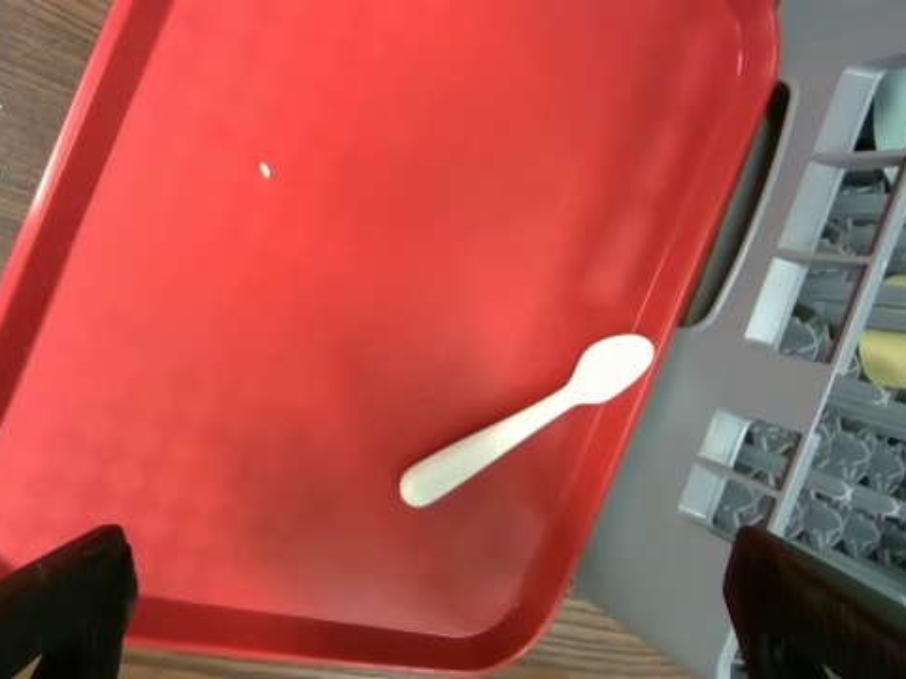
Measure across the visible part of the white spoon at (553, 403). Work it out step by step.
True span ≈ 15.7 cm
Edge pixels: (408, 502), (649, 339)
Span in pixels = √((649 − 408)² + (502 − 339)²) = 291 px
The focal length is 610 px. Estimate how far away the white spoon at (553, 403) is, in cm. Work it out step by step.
Depth = focal length × true span / span in pixels = 610 × 15.7 / 291 = 32.9 cm
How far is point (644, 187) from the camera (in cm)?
33.2
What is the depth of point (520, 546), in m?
0.339
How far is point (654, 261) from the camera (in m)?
0.344
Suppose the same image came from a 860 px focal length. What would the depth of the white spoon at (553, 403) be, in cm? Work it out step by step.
Depth = focal length × true span / span in pixels = 860 × 15.7 / 291 = 46.4 cm
